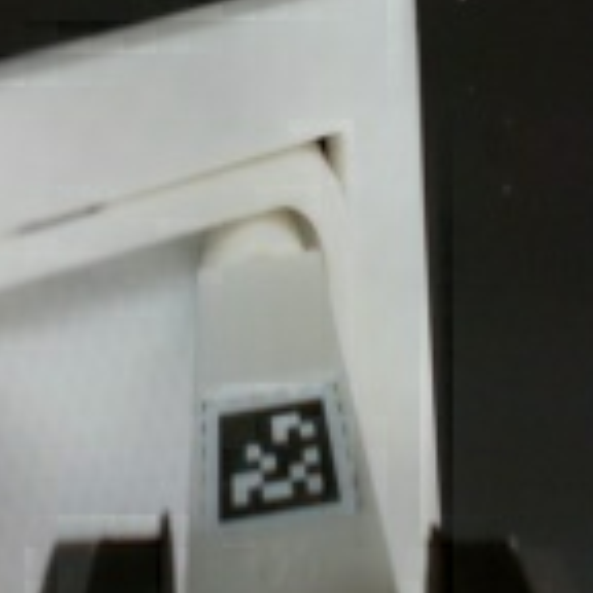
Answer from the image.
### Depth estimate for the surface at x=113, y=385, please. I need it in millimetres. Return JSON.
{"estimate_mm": 198}

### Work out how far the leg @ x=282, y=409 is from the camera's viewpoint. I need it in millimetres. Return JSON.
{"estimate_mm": 127}

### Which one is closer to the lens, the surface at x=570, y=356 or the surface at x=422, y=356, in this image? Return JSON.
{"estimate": "surface at x=422, y=356"}

